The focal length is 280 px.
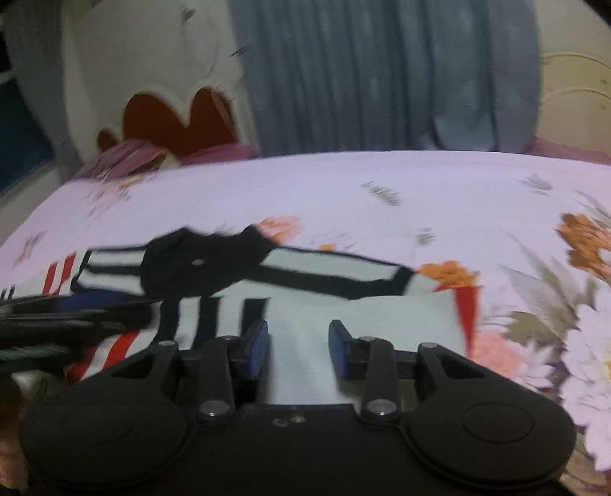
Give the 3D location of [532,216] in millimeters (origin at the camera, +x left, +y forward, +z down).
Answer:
(-277, 250, -52)

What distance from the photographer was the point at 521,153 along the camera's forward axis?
1028 millimetres

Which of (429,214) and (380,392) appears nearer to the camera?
(380,392)

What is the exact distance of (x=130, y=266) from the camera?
310mm

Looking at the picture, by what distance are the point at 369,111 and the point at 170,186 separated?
1.150 m

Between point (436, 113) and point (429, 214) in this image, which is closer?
point (429, 214)

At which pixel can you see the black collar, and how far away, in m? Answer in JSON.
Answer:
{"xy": [199, 263], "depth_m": 0.288}

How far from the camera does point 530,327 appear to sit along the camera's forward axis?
0.525 feet

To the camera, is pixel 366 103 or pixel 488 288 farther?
pixel 366 103

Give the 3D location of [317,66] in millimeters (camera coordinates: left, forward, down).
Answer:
(-80, 1172, -977)

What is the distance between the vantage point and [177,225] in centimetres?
36.8

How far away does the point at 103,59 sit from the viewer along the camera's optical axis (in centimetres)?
134.5

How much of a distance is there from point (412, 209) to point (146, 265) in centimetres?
32.2

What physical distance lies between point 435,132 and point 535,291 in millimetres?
1285

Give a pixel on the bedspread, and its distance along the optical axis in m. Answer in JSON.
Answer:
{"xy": [382, 183], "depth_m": 0.356}

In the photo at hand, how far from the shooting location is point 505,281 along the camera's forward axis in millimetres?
199

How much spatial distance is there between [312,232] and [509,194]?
0.269m

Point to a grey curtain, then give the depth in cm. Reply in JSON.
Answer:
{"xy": [382, 73], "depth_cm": 112.1}

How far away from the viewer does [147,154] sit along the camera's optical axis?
1381mm

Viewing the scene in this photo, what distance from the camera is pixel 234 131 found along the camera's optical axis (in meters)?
1.539
